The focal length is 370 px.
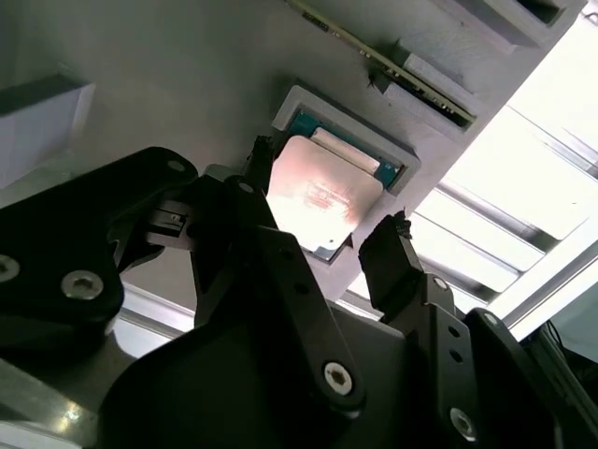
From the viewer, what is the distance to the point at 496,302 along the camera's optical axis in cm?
20.4

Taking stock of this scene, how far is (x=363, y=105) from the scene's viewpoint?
0.472 ft

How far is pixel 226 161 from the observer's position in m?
0.16

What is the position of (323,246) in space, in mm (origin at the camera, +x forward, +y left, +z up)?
(162, -12, -10)

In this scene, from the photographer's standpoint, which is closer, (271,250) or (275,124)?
(271,250)

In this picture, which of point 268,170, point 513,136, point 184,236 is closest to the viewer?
point 184,236

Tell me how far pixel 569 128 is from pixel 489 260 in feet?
0.23

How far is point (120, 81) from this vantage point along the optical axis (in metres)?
0.14

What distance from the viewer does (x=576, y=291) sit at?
0.642ft

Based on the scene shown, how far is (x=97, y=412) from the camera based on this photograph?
5.4 centimetres

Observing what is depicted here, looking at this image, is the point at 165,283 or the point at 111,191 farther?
the point at 165,283

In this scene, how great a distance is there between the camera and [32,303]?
58 millimetres

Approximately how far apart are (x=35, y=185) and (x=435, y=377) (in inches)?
7.14

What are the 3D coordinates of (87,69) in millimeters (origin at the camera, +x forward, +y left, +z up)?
(141, 81, 59)

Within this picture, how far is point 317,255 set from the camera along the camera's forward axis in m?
0.17

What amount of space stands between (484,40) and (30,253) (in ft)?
0.49

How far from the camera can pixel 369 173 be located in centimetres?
14.6

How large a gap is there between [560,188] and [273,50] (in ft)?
0.46

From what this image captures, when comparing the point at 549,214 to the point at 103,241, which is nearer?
the point at 103,241

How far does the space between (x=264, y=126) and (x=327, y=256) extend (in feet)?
0.21

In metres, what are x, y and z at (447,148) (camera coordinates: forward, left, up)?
(0.151, -0.061, 0.030)

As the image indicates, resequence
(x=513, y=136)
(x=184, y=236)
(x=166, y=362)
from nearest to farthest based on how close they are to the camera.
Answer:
(x=166, y=362)
(x=184, y=236)
(x=513, y=136)

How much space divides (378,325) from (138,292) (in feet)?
0.53
